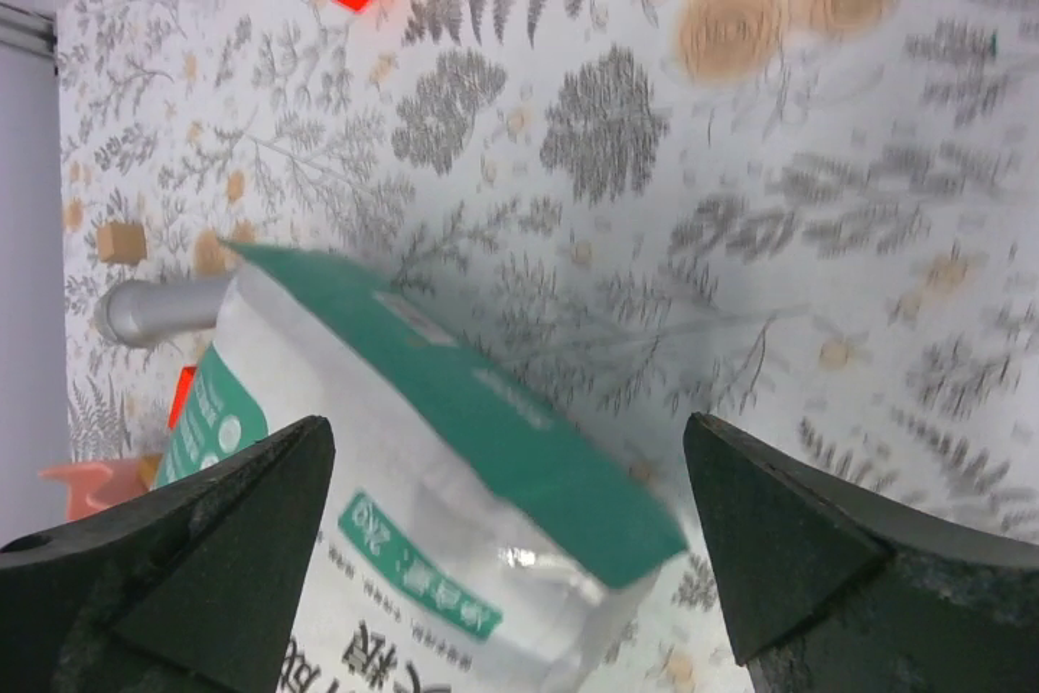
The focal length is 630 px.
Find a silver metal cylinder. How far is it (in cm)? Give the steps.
Location: (146, 311)
Endpoints: (162, 283), (165, 339)
Size in the image = √((165 - 162)² + (339 - 283)²) = 56 px
Real size ≈ 3.9 cm
Distance = focal length · real size / size in the image = 630 · 3.9 / 56 = 43.9 cm
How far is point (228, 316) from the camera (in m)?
0.239
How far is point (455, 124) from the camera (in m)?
0.310
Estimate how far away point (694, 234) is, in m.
0.244
